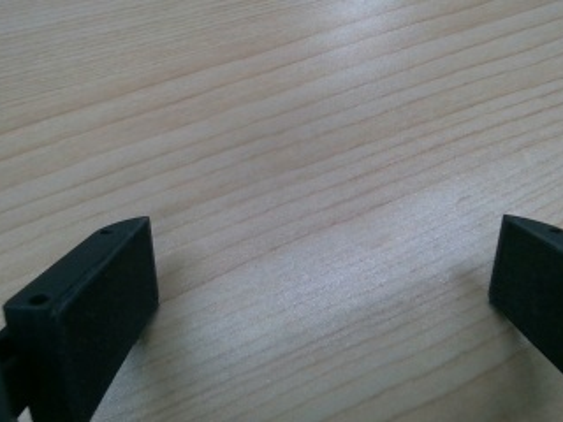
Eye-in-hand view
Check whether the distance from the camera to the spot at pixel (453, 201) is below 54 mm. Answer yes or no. no
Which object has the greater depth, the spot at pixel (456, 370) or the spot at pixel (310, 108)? the spot at pixel (310, 108)
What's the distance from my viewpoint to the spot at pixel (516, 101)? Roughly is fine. about 130 mm
